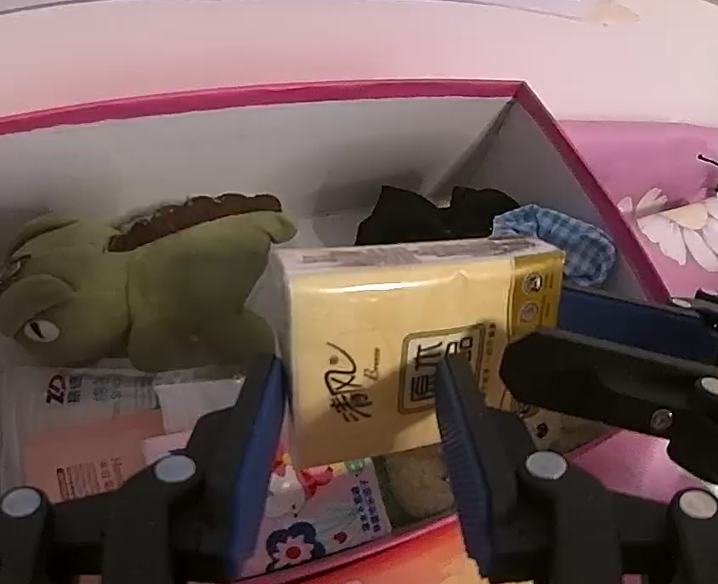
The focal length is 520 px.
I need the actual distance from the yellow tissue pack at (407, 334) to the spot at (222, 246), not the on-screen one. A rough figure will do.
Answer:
approx. 100 mm
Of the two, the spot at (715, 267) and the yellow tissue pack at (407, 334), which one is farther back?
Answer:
the spot at (715, 267)
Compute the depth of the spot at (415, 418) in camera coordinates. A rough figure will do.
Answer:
approx. 123 mm
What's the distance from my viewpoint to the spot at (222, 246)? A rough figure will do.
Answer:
approx. 192 mm
